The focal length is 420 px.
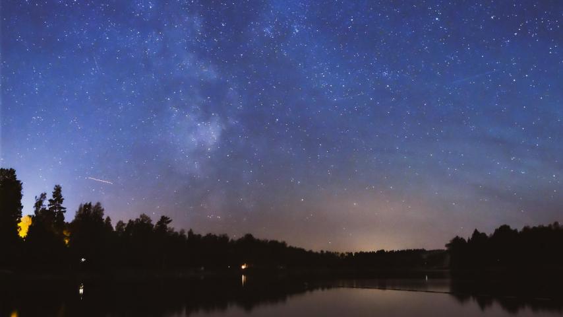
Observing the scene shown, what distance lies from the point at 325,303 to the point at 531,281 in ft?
173

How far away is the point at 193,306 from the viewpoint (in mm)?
34125

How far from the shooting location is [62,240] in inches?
2808

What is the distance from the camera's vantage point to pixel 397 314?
30.9 m

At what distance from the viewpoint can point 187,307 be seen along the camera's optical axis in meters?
33.5

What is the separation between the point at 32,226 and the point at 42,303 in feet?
120

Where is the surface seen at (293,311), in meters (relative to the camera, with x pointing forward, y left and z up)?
(32.31, -0.90, -11.84)

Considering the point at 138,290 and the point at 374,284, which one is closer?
the point at 138,290

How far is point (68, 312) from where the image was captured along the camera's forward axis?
27.5 m

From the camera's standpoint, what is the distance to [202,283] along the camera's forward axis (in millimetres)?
69375

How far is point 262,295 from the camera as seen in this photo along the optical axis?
154 ft

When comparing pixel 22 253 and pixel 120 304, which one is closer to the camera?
pixel 120 304

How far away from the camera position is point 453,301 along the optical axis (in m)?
39.8

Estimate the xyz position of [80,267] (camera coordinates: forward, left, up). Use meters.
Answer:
(74.81, 36.06, -19.48)

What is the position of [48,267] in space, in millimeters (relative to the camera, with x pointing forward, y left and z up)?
(61750, 34551, -16078)

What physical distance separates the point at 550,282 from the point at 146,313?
66.6 meters

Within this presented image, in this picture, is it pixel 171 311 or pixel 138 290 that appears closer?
pixel 171 311

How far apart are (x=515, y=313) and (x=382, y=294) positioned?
18.9 meters

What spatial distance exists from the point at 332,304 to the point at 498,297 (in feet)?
63.1

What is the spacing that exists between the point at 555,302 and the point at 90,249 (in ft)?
243

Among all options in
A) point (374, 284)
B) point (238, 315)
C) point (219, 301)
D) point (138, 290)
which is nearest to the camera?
point (238, 315)

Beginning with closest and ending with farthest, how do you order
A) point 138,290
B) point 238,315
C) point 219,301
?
point 238,315
point 219,301
point 138,290

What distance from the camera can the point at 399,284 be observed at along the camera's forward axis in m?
68.7
